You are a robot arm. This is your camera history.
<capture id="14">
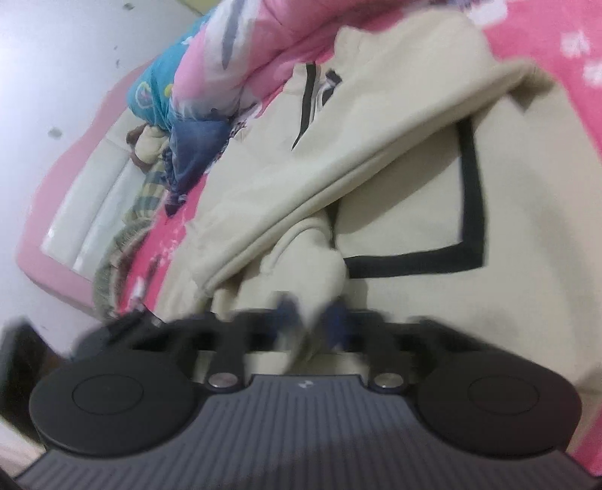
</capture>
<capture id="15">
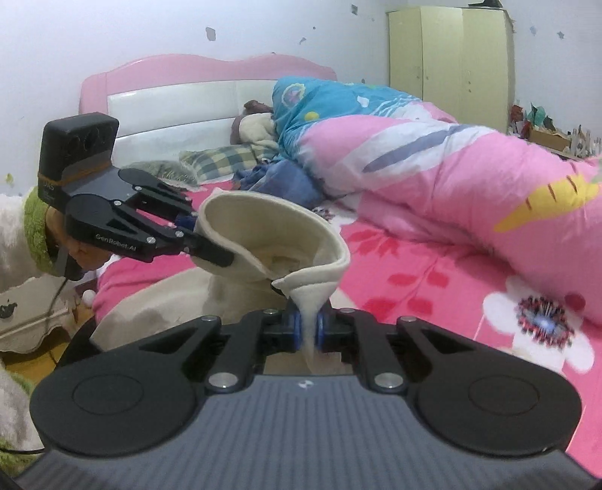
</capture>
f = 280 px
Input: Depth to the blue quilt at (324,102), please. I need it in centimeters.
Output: 97.7 cm.
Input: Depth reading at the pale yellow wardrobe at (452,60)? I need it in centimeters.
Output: 164.0 cm.
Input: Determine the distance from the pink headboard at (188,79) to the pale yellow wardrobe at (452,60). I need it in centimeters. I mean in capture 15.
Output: 186.6 cm.
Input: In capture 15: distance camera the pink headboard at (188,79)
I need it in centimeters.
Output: 109.3 cm.
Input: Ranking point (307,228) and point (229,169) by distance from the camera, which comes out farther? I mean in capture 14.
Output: Point (229,169).
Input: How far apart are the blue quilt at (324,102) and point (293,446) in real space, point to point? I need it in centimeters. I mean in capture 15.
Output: 108.4 cm.
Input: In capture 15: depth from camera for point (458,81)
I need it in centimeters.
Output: 168.2 cm.
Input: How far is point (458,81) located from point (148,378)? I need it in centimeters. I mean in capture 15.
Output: 235.6 cm.
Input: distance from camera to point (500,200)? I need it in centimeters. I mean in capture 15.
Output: 37.8 cm.
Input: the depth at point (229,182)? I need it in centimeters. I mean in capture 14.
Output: 45.9 cm.
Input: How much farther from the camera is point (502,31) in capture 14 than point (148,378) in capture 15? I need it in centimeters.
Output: 14.5 cm.
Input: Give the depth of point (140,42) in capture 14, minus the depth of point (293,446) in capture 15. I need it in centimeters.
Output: 129.4 cm.
